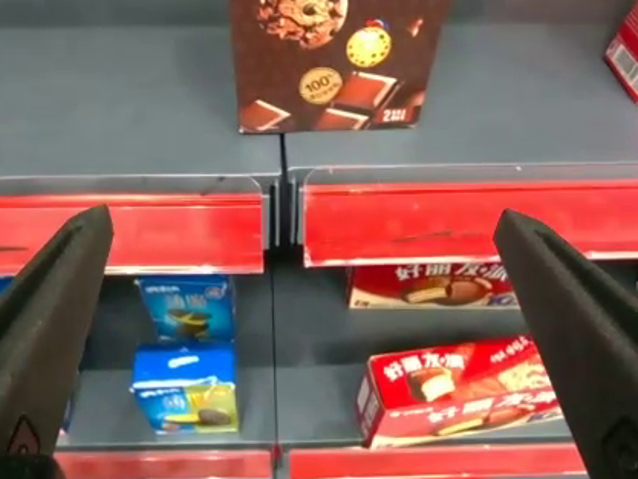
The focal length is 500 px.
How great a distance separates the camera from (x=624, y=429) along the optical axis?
0.273 feet

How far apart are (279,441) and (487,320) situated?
30.7 centimetres

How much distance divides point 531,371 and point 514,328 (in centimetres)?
15.0

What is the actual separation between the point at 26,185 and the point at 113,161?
42 millimetres

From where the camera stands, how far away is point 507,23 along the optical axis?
0.33 metres

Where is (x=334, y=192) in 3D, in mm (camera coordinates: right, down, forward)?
(7, -22, 237)

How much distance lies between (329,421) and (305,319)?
0.432 ft

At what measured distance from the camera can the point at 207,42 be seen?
30.2cm

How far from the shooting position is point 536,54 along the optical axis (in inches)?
12.24

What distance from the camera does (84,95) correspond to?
26.4 centimetres

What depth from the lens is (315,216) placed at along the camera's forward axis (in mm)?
241

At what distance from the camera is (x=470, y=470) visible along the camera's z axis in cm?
58.9

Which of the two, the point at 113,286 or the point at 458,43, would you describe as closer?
the point at 458,43

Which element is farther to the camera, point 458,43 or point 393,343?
point 393,343

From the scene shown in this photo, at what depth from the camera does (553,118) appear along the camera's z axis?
0.897 feet

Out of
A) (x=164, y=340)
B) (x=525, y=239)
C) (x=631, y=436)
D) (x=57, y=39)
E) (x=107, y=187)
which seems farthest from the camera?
(x=164, y=340)

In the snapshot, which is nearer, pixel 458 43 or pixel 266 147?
pixel 266 147

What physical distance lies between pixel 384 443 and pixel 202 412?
0.650 ft

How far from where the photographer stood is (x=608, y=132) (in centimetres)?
26.9

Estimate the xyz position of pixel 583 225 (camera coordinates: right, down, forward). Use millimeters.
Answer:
(129, -7, 258)

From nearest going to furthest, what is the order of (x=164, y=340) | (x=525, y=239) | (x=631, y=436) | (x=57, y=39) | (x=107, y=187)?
(x=631, y=436)
(x=525, y=239)
(x=107, y=187)
(x=57, y=39)
(x=164, y=340)

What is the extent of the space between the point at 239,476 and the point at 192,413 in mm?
128

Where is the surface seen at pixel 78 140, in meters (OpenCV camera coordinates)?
(-0.122, -0.051, 0.243)
